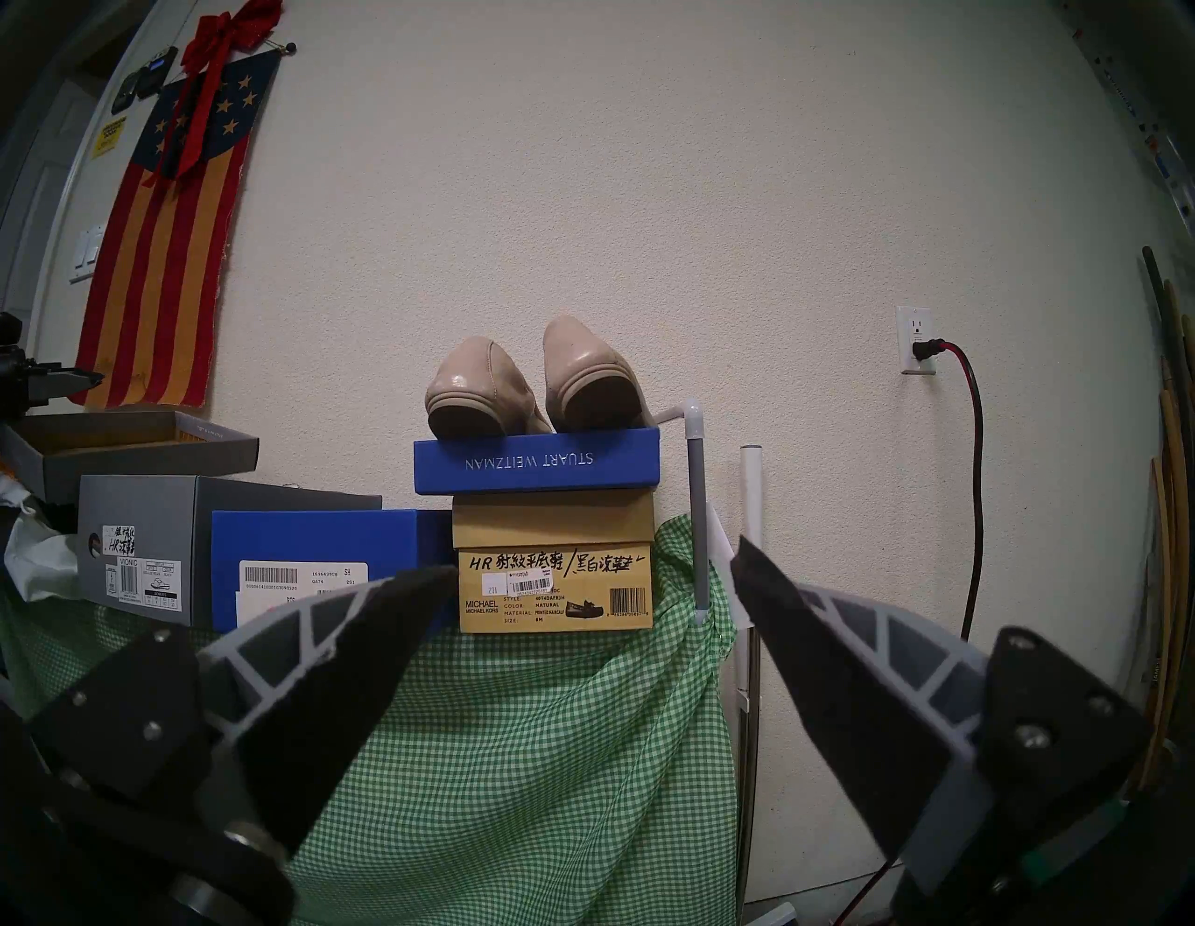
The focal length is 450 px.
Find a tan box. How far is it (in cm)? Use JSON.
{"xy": [549, 561], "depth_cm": 32.4}
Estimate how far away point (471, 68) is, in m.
0.678
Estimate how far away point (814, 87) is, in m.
0.693
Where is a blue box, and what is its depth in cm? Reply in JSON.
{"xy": [591, 458], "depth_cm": 29.1}
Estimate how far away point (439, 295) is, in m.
0.666
